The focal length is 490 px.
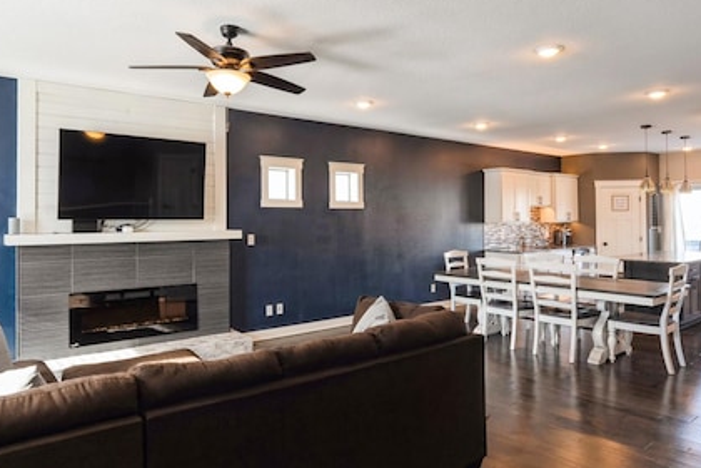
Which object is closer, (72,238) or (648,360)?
(72,238)

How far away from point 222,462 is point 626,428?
2924 mm

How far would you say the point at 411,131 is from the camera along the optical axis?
7344 millimetres

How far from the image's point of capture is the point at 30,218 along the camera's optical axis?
4128mm

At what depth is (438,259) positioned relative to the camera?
8042mm

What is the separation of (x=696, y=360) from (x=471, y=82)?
3.56m

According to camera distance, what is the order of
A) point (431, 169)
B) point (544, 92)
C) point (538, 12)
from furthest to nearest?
point (431, 169)
point (544, 92)
point (538, 12)

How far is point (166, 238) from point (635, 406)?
4.23 m

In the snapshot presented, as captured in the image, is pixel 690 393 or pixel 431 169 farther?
pixel 431 169

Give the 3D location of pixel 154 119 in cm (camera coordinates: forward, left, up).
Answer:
(485, 206, 120)

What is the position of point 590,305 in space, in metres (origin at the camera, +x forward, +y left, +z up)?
(5.78, -2.60, -0.76)

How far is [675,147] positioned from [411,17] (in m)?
8.27

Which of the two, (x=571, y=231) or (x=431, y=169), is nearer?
(x=431, y=169)

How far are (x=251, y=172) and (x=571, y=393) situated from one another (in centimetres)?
386

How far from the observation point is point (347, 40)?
11.4ft

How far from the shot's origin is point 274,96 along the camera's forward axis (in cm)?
504

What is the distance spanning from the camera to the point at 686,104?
5783mm

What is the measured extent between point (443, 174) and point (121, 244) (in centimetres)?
522

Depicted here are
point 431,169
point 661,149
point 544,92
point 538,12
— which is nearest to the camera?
point 538,12

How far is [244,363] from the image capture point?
6.56 ft

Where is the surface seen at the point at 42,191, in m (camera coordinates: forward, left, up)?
(4.20, 2.85, 0.39)

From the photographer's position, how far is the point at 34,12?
278cm

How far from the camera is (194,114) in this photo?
5140 millimetres
